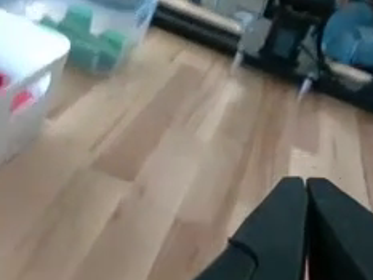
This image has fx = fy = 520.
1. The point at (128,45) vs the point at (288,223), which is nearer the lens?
The point at (288,223), I think.
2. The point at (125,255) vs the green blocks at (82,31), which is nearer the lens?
The point at (125,255), I think.
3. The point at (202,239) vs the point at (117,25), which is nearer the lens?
The point at (202,239), I think.
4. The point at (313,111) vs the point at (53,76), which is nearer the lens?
The point at (53,76), I think.
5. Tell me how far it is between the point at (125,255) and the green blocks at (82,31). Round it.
About 28 centimeters.
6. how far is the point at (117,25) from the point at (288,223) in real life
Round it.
Around 50 centimeters, point to point.
